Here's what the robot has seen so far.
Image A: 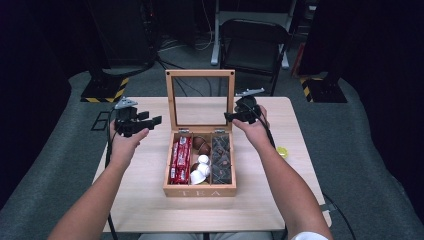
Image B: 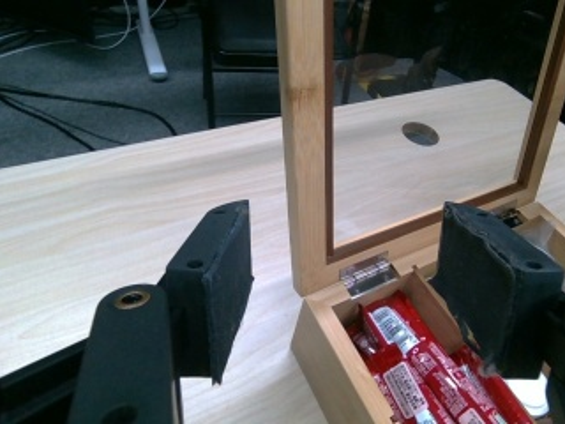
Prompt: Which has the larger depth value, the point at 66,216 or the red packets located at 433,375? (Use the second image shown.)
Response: The point at 66,216.

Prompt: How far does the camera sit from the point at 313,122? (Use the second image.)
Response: About 18.5 cm.

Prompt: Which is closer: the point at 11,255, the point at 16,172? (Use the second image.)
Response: The point at 11,255.

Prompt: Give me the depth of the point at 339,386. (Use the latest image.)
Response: About 21.6 cm.

